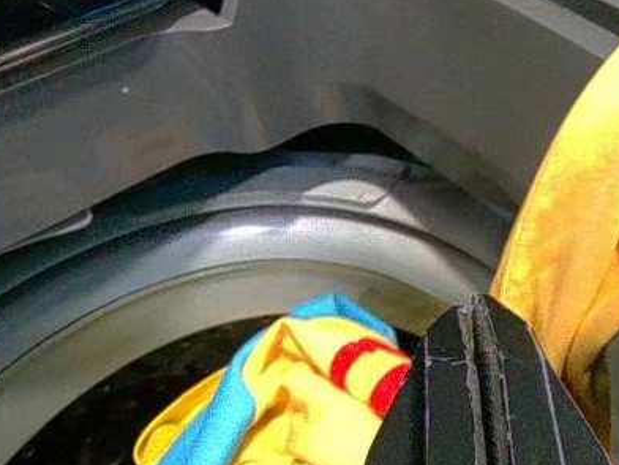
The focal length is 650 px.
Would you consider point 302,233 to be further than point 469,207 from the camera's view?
Yes

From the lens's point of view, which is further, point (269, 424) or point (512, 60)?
point (269, 424)

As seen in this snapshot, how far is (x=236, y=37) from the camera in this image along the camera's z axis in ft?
0.925

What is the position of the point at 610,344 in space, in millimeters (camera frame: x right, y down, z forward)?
(82, 30, 166)

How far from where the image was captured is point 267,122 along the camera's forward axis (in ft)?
1.025

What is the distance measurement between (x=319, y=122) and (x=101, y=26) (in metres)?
0.103

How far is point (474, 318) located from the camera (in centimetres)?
9.8

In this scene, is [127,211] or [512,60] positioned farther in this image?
[127,211]

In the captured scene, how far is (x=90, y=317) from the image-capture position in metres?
0.374

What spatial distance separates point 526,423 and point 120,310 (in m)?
0.335

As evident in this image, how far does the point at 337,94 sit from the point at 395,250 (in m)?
0.094

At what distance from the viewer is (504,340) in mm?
87

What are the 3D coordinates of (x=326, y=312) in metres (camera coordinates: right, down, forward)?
(0.009, 0.042, 0.338)

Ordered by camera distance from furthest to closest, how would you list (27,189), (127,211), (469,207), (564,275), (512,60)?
(127,211) → (469,207) → (27,189) → (512,60) → (564,275)

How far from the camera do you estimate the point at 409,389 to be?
8.5 centimetres

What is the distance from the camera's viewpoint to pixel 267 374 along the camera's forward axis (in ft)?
0.974

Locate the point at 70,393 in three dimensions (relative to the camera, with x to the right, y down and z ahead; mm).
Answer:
(-140, 95, 396)

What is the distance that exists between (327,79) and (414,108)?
0.045m

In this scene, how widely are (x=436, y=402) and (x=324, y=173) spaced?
0.282m

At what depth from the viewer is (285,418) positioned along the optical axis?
28.1 centimetres

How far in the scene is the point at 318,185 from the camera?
0.357m

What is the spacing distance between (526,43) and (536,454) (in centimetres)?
17.5

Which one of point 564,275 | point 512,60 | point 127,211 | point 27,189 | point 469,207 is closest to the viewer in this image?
point 564,275
